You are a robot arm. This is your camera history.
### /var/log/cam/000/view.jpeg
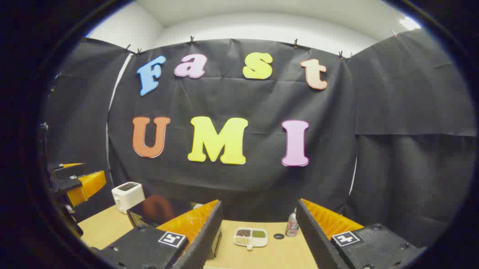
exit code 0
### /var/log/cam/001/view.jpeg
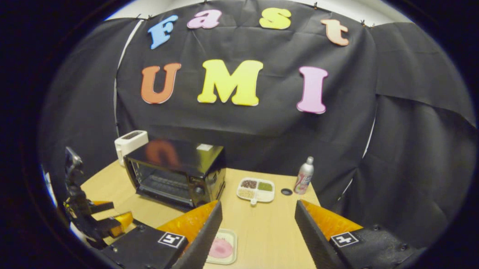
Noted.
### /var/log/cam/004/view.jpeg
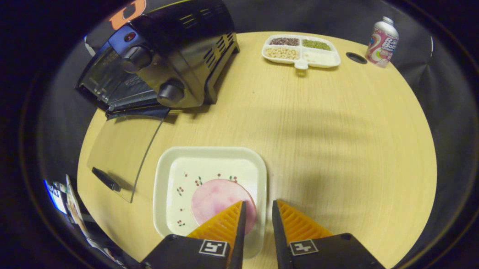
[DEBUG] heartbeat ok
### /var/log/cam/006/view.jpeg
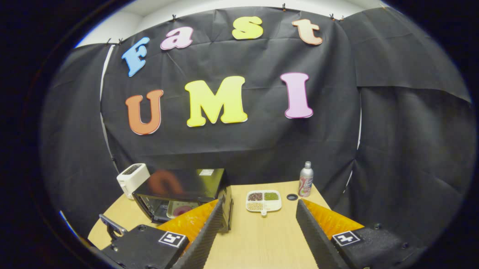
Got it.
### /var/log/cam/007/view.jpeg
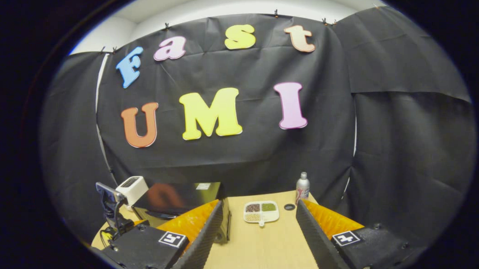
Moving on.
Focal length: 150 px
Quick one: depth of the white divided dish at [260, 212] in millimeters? 562 mm
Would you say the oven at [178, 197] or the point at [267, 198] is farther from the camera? the point at [267, 198]
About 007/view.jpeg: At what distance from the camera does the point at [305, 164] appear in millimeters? 785 mm
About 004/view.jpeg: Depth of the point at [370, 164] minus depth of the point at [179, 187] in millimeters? -53 mm
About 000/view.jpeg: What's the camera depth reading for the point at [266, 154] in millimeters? 804 mm
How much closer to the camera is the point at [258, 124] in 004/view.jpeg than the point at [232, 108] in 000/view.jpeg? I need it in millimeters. 666 mm
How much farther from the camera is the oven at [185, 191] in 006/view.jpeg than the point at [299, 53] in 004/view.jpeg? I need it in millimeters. 203 mm
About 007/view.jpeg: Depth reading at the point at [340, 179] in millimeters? 771 mm
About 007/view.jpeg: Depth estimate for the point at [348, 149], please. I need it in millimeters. 730 mm
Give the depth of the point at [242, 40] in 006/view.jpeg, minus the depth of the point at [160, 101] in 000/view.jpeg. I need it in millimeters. -177 mm
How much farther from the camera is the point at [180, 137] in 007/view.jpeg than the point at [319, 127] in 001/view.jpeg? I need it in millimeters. 107 mm
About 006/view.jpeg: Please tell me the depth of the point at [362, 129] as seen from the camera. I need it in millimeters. 652 mm
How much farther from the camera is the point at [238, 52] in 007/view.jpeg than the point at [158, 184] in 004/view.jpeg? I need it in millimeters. 567 mm
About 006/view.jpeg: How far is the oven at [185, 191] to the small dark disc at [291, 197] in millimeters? 470 mm
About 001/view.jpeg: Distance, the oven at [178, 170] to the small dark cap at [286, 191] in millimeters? 464 mm
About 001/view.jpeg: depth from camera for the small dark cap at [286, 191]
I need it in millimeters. 578 mm
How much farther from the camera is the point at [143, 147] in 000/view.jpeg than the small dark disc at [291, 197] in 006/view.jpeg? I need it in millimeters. 269 mm
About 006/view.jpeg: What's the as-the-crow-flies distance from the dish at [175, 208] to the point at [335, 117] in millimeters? 988 mm
